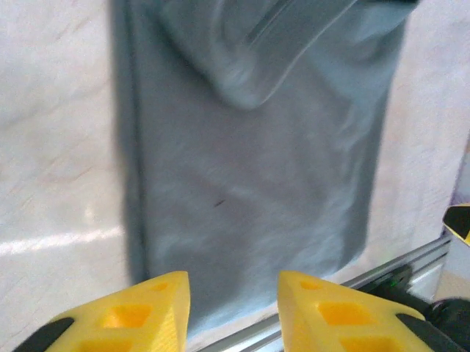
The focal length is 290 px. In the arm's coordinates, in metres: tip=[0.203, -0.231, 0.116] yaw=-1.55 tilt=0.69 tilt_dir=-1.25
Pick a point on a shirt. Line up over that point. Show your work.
Shirt: at (257, 169)
Where the gripper would land: (127, 204)
Gap right in the picture ≈ 0.083 m
Gap up in the picture ≈ 0.011 m
Picture right, in the arm's axes = (cos(yaw), sin(yaw)) = (cos(-1.55), sin(-1.55)) = (0.021, -1.000)
Picture up, in the arm's axes = (-sin(yaw), cos(yaw)) = (1.000, 0.021)
Move = gap right * picture right + gap up * picture up = 0.083 * (0.021, -1.000) + 0.011 * (1.000, 0.021) = (0.013, -0.083) m
Goal = tip + move = (0.203, -0.231) + (0.013, -0.083) = (0.216, -0.314) m
Distance to move = sqrt(0.013^2 + (-0.083)^2) = 0.084 m
Lined up before moving (within 0.02 m)? 0.084 >= 0.02, so no
